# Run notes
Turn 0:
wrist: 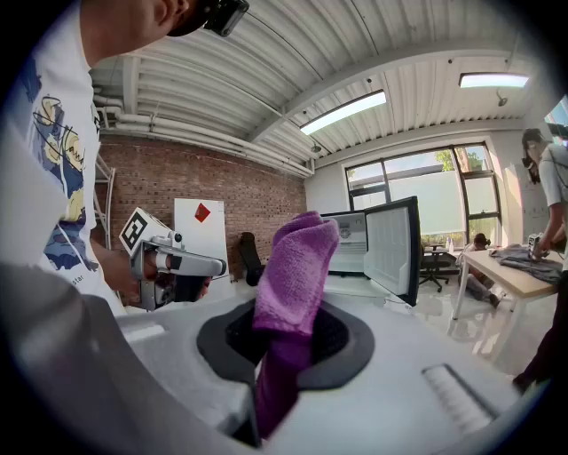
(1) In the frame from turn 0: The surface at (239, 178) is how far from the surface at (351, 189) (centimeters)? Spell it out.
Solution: two hundred forty-seven centimetres
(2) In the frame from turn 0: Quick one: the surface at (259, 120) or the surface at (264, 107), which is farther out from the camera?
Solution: the surface at (259, 120)
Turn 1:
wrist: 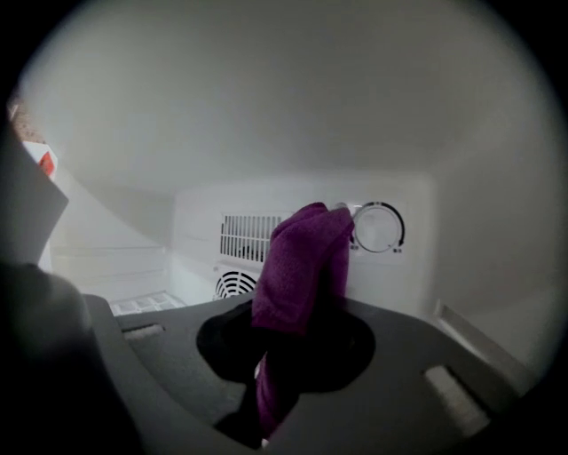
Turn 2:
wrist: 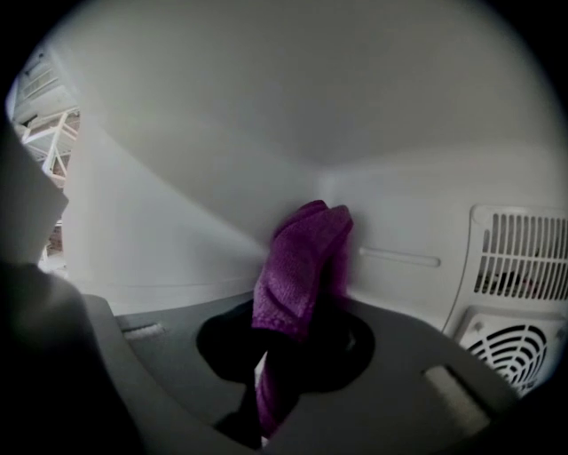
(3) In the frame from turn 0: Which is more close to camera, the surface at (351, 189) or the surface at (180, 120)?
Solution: the surface at (180, 120)
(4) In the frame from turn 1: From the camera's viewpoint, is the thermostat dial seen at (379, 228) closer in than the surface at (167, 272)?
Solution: yes
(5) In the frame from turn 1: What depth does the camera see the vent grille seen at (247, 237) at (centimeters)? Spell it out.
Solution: thirteen centimetres
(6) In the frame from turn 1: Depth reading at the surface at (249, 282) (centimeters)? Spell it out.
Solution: twelve centimetres
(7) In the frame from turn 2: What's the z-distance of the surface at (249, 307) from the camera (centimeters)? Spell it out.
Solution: seven centimetres
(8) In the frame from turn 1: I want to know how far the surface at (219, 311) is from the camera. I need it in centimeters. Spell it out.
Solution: seven centimetres
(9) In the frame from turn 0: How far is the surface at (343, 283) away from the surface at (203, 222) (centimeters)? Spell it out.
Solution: one hundred twenty-six centimetres
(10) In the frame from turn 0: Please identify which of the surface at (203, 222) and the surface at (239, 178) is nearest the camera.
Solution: the surface at (203, 222)
